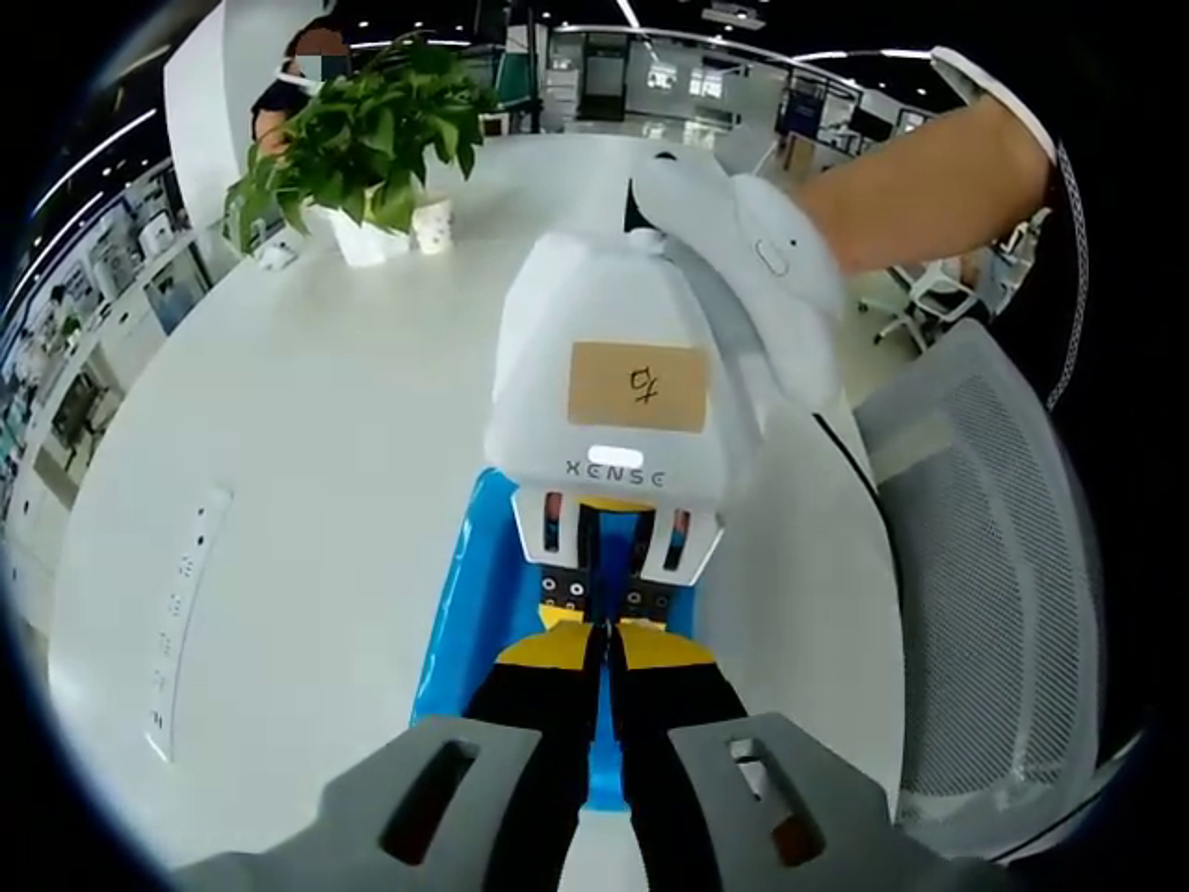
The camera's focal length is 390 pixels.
**Question:** If the potted plant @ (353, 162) were slid sideways to the farther side edge of the photo, which edge would it reach, right or left?
**Answer:** right

**Question:** Want the potted plant farther from the image centre? Push it from which side, left or right?
**Answer:** right

